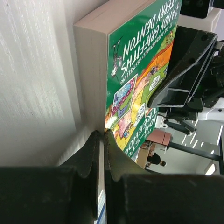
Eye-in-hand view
**Question:** how far in front of the tool tip is the green book @ x=134, y=70, along the approach
**Answer:** About 0.034m.

**Question:** Looking at the image, does the green book @ x=134, y=70 sit to the right of the end effector?
**Answer:** yes

